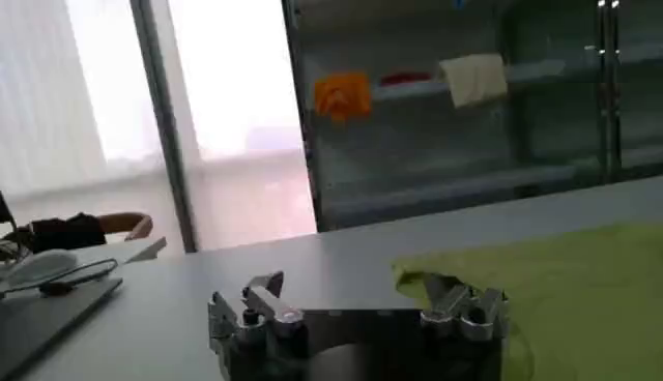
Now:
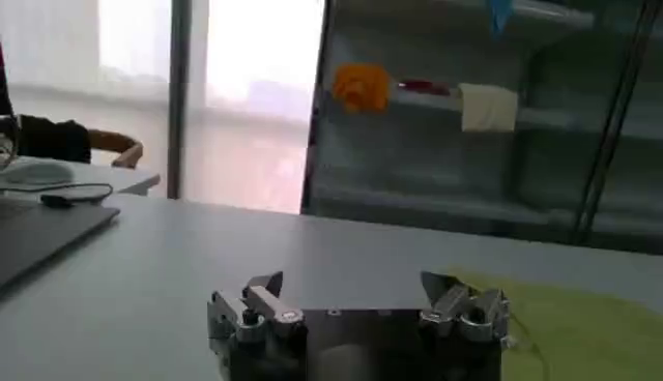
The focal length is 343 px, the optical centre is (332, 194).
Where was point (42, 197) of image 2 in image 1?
[41, 288]
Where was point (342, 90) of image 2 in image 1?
[324, 104]
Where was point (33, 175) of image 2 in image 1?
[36, 271]
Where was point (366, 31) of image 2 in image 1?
[332, 44]
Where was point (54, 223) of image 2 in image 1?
[54, 309]
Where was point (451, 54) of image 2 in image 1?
[421, 40]
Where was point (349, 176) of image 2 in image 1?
[357, 187]
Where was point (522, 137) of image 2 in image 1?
[516, 101]
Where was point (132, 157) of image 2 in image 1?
[143, 231]
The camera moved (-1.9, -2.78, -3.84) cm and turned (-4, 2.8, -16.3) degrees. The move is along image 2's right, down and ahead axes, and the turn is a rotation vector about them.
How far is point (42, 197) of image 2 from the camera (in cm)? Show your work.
Same point in image 1: (41, 288)
Lens distortion: small
Without the rotation = (41, 288) rotated by (4, -2.8, 16.3) degrees = (2, 176)
Parallax in x = 2 − 42 = -40 px
Pixels from centre = 2 − 332 = -330 px
Depth = (focal length × move right − pixels from centre × move ahead) ÷ parallax = (343 × (-1.9) − (-330) × (-3.84)) ÷ (-40) = (-651.7 − 1267.2) ÷ (-40) = -1918.9 ÷ (-40) = 48.0 cm
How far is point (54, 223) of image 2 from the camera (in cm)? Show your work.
Same point in image 1: (54, 309)
Lens distortion: small
Without the rotation = (54, 309) rotated by (4, -2.8, 16.3) degrees = (10, 201)
Parallax in x = 10 − 54 = -44 px
Pixels from centre = 10 − 332 = -322 px
Depth = (focal length × move right − pixels from centre × move ahead) ÷ parallax = (343 × (-1.9) − (-322) × (-3.84)) ÷ (-44) = (-651.7 − 1236.48) ÷ (-44) = -1888.18 ÷ (-44) = 42.9 cm
